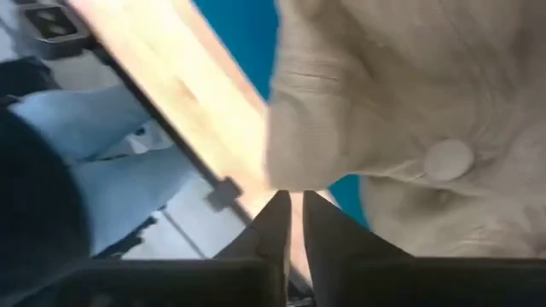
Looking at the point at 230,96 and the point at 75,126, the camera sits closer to the point at 230,96.
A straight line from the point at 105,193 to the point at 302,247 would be 49 cm long.
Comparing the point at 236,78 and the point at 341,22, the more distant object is the point at 236,78.
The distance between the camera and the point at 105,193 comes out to 60 cm.
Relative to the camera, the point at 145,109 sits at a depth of 32 cm.
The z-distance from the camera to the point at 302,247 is 31 cm.
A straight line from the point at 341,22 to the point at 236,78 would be 13 cm long.
